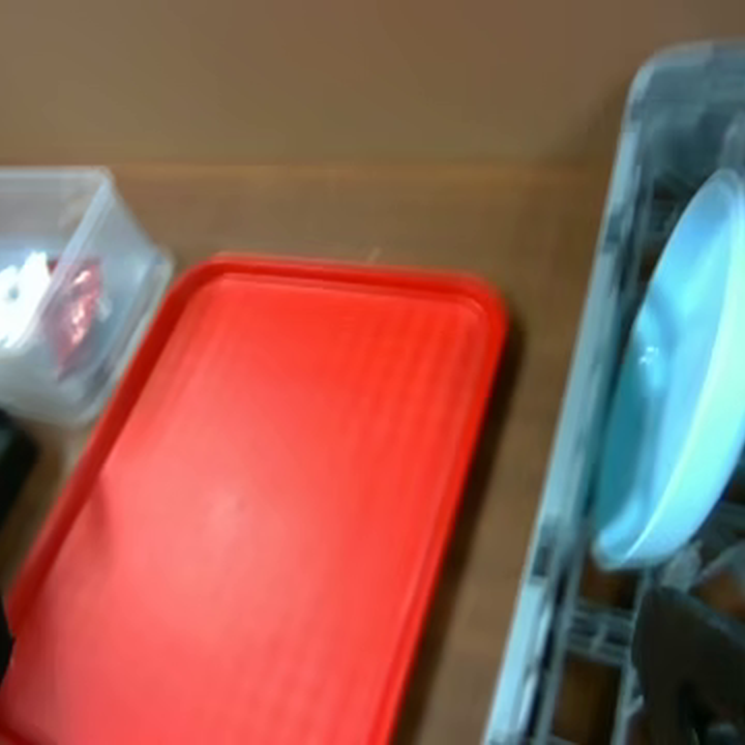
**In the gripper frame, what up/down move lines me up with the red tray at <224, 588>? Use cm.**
down: 25.1

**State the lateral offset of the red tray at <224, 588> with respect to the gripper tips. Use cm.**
left: 6.4

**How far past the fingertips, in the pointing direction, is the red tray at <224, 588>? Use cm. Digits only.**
27.9

